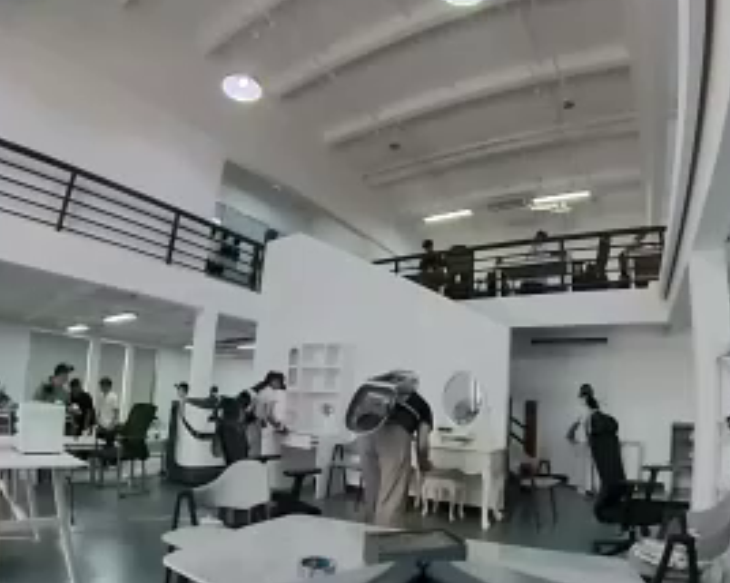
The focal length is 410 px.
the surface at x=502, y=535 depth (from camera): 130.4 in
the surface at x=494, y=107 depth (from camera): 282.6 in
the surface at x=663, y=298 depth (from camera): 185.2 in
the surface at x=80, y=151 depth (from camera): 192.9 in
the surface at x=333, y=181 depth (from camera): 354.3 in
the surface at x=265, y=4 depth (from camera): 207.4 in
